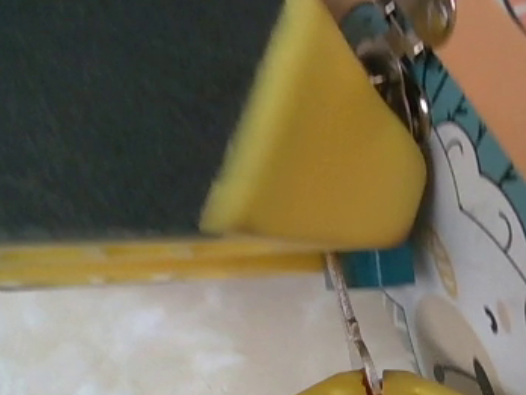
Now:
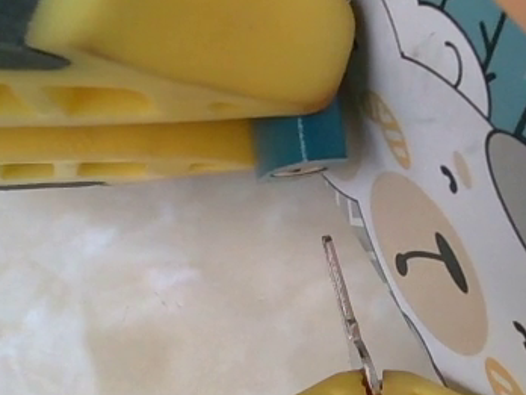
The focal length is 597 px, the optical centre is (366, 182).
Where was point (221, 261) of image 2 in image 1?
[264, 347]
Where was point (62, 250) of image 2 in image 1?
[112, 328]
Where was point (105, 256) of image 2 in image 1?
[153, 337]
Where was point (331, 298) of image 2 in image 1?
hidden
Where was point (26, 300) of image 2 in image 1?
[77, 376]
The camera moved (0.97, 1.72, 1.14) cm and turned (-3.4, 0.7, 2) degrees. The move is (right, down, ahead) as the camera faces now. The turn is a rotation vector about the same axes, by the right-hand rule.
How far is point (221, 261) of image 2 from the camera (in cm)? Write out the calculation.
Same point in image 1: (264, 347)
Lens distortion: small
With the camera's turn undone = (264, 347) rotated by (3.4, -0.7, -2) degrees = (263, 313)
Parallax in y = 313 - 261 = 52 px
Pixels from centre = 313 - 182 = 131 px
Depth = (focal length * move down - pixels from centre * move ahead) / parallax = (597 * 1.72 - 131 * 1.14) / 52 = (1026.84 - 149.34) / 52 = 877.5 / 52 = 16.9 cm
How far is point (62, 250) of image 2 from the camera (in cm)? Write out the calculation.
Same point in image 1: (112, 328)
Lens distortion: small
With the camera's turn undone = (112, 328) rotated by (3.4, -0.7, -2) degrees = (111, 300)
Parallax in y = 300 - 250 = 50 px
Pixels from centre = 300 - 182 = 118 px
Depth = (focal length * move down - pixels from centre * move ahead) / parallax = (597 * 1.72 - 118 * 1.14) / 50 = (1026.84 - 134.52) / 50 = 892.32 / 50 = 17.8 cm
